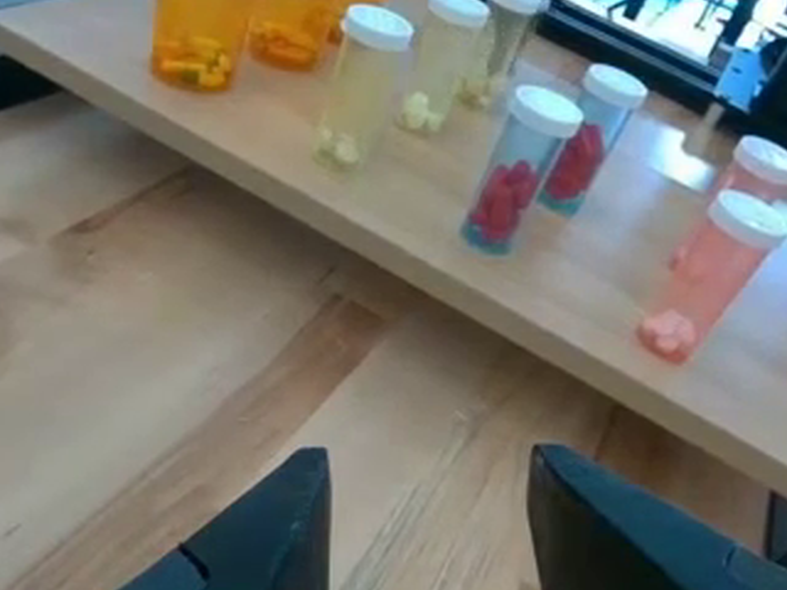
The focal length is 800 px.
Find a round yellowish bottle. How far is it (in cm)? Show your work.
Location: (379, 33)
Opposite edges: (344, 168), (382, 8)
Apparent size = √((382 − 344)² + (168 − 8)²) = 164 px
Physical size ≈ 6.2 cm
Depth = focal length × physical size / apparent size = 800 × 6.2 / 164 = 30.2 cm
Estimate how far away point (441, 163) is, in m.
0.355
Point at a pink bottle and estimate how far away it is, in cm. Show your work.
Location: (739, 234)
Opposite edges: (647, 345), (761, 203)
Apparent size = √((761 − 647)² + (345 − 203)²) = 182 px
Physical size ≈ 6.2 cm
Depth = focal length × physical size / apparent size = 800 × 6.2 / 182 = 27.3 cm
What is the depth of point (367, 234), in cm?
30.1
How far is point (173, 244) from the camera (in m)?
0.325
